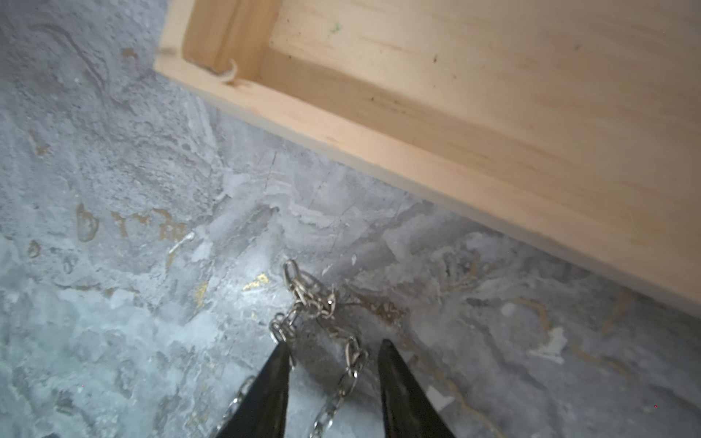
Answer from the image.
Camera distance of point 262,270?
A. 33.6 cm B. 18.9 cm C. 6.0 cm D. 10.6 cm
D.
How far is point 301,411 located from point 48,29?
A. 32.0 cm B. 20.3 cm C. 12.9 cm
B.
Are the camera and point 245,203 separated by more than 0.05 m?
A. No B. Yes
B.
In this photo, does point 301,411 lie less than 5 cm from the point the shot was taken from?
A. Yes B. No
B.
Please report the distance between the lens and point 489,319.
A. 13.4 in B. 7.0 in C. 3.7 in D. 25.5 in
C.
